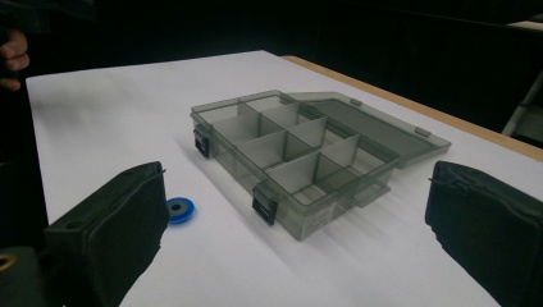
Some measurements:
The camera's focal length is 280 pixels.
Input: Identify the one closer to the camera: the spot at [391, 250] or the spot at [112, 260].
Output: spot at [112, 260]
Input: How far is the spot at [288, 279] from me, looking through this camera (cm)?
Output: 19.5
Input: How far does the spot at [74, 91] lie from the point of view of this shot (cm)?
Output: 43.2
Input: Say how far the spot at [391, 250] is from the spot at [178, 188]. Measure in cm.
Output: 19.5
